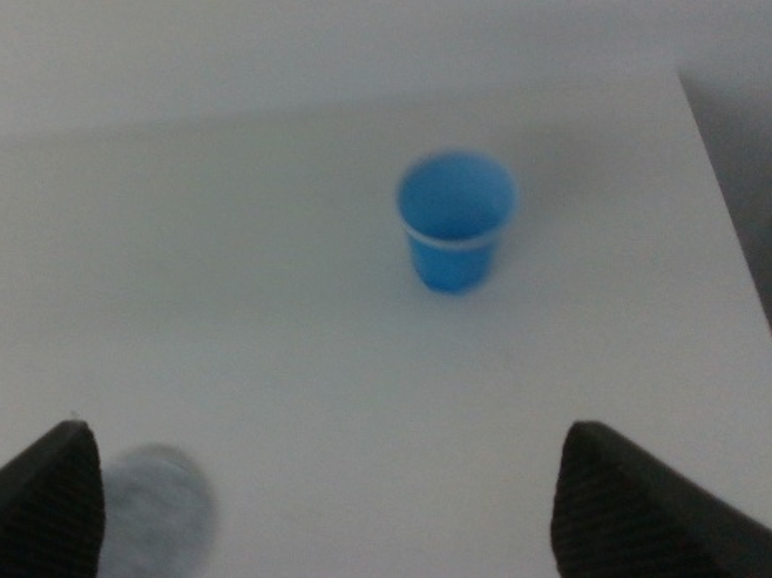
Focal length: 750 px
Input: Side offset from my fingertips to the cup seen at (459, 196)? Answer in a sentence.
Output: Laterally, the cup seen at (459, 196) lies away from the gripper tips by 10.1 cm to the right.
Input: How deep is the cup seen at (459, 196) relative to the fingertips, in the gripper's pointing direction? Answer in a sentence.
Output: In the gripper's forward direction, the gap from the tips to the cup seen at (459, 196) measures 36.0 cm.
